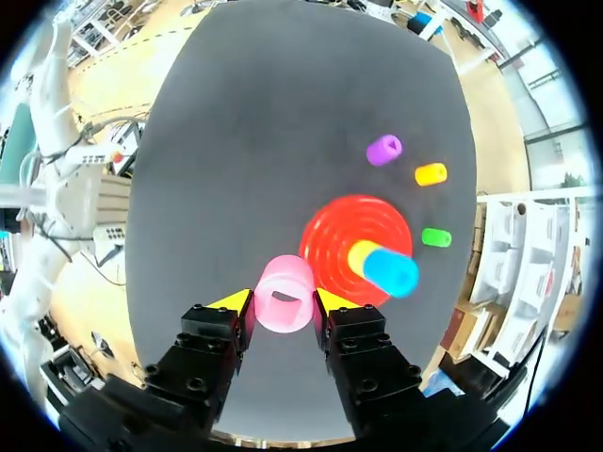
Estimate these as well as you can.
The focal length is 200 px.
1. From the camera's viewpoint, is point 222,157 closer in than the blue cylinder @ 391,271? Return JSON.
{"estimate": false}
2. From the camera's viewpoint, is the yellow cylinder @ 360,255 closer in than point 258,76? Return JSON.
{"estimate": true}
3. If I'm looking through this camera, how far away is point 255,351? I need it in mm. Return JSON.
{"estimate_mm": 281}
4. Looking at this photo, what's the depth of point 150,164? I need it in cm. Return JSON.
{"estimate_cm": 26.6}
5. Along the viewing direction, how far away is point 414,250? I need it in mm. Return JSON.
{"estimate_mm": 279}
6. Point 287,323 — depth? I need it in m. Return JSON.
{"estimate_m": 0.113}
